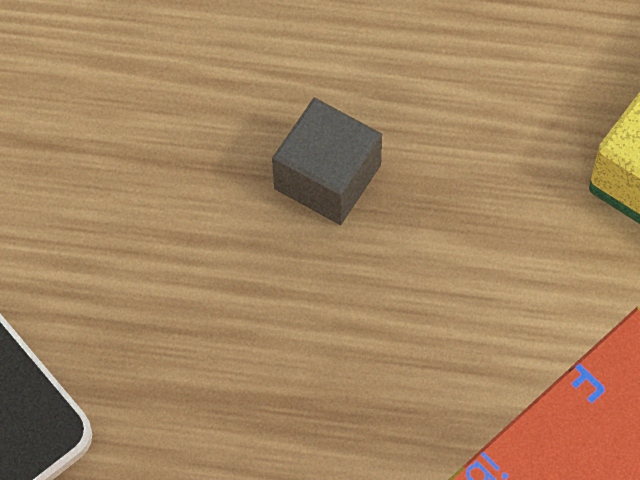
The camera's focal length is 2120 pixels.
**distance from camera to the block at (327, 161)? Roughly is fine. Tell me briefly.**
Looks like 718 mm.

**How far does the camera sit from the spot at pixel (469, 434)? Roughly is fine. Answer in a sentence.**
It's about 706 mm away.

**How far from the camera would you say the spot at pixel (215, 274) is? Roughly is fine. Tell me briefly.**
Estimated at 731 mm.

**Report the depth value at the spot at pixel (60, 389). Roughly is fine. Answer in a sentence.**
That's 706 mm.

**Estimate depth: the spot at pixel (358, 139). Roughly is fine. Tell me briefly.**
Approximately 721 mm.

